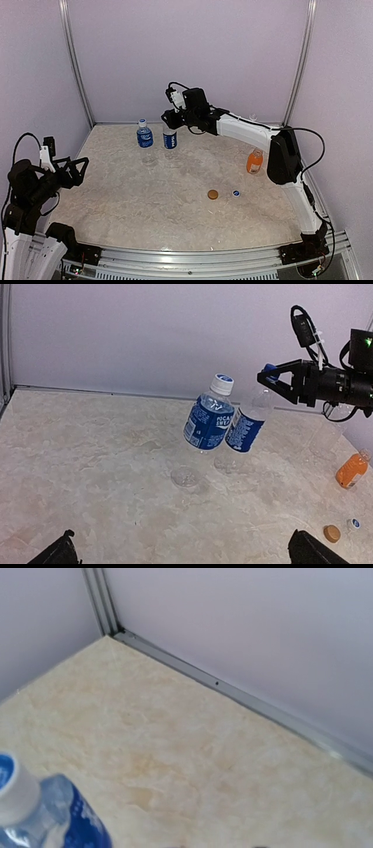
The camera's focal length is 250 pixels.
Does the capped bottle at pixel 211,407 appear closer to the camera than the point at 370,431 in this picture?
yes
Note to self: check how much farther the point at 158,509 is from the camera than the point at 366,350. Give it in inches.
3.8 in
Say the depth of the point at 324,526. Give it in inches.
17.9 in
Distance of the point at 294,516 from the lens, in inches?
18.2 in
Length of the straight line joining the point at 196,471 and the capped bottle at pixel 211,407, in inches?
7.0 in
